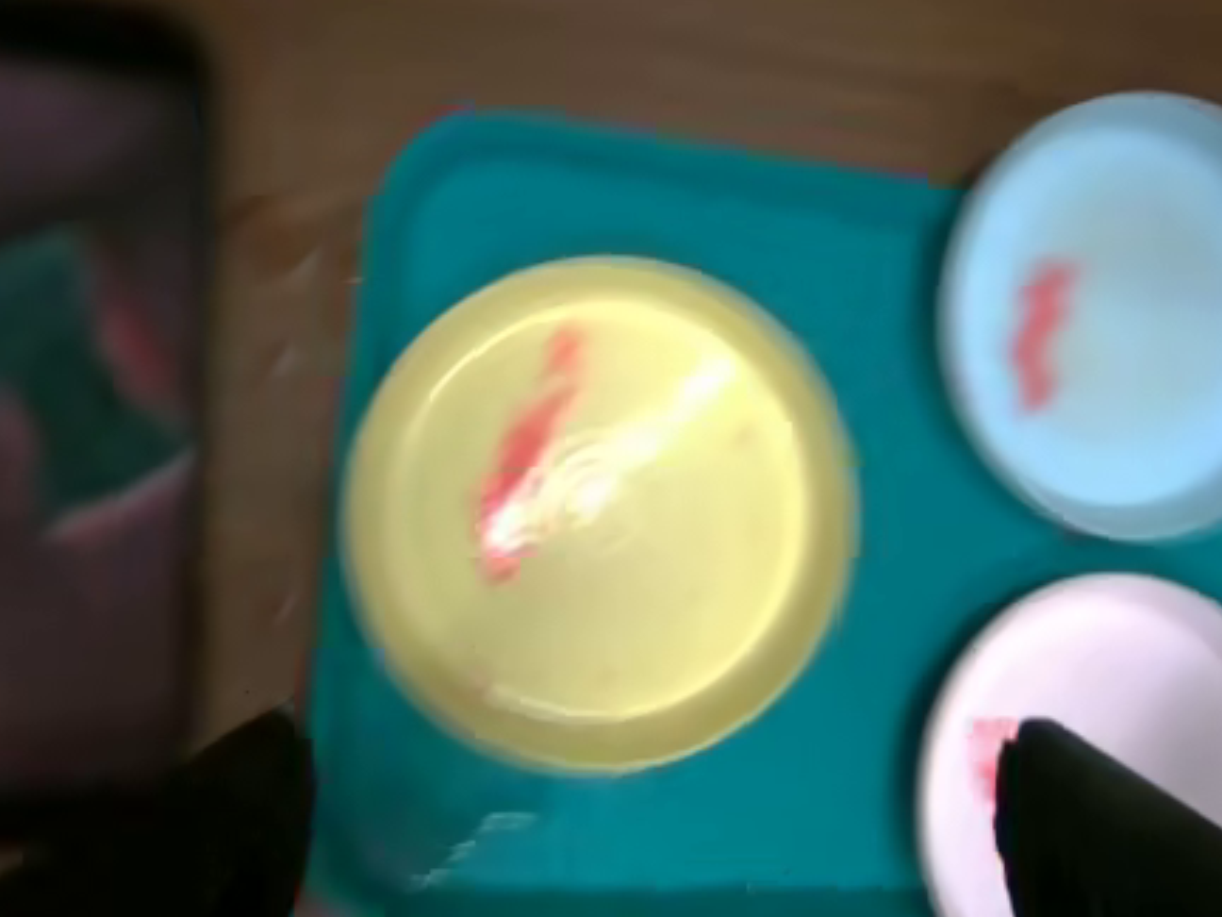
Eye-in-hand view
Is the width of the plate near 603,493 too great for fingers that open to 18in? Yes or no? no
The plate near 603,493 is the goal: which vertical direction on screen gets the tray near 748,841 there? up
